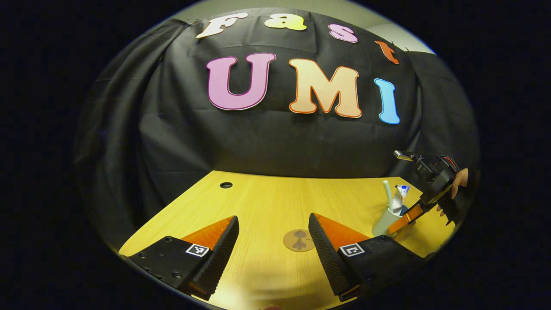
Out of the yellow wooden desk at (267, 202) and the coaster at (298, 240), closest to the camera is the coaster.
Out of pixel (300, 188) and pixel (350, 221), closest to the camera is pixel (350, 221).
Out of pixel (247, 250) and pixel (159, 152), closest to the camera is pixel (247, 250).
